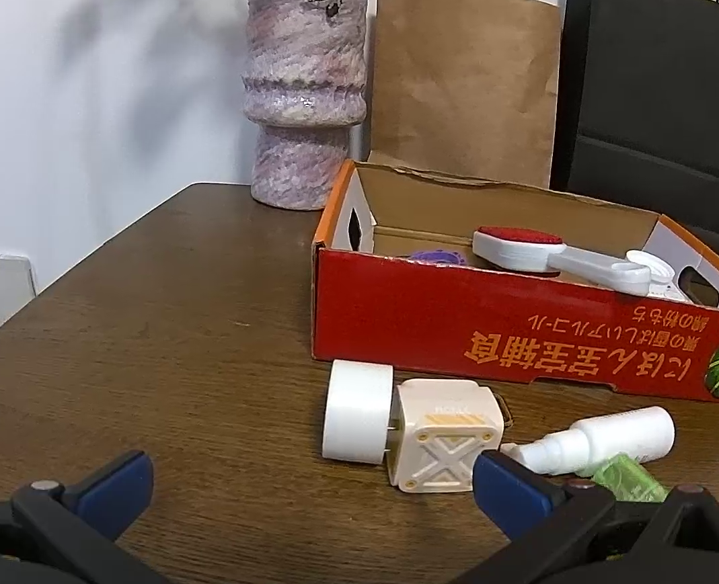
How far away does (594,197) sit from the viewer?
1.595 feet

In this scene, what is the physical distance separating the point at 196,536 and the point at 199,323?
0.547 feet

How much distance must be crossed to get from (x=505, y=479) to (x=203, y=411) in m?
0.17

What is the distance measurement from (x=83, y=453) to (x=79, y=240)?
0.62 meters

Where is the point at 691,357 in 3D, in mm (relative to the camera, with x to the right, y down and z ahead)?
(214, 37, 270)

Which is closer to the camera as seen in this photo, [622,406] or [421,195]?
[622,406]

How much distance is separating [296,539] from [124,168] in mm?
633

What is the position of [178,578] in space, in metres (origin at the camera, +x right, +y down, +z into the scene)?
(-0.066, 0.106, 0.156)

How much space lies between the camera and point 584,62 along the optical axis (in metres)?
0.44

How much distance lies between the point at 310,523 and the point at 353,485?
0.03 meters

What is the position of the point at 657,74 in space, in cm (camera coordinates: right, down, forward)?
(31.7, -23.3, 42.6)

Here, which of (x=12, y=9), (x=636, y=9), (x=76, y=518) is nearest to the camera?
(x=76, y=518)

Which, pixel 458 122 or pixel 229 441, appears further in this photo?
pixel 458 122

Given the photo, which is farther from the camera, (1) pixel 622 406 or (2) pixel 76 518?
(1) pixel 622 406

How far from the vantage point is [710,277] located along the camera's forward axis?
14.14 inches

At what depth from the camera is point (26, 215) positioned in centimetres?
70.3

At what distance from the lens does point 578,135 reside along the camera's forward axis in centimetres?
46.3

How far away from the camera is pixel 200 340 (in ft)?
0.98

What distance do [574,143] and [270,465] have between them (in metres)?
0.43

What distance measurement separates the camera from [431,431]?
19.1cm

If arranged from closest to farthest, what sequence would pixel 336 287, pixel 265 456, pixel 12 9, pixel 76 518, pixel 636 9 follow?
1. pixel 76 518
2. pixel 265 456
3. pixel 336 287
4. pixel 636 9
5. pixel 12 9

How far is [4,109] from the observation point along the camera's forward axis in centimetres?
62.2

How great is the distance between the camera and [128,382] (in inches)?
10.04
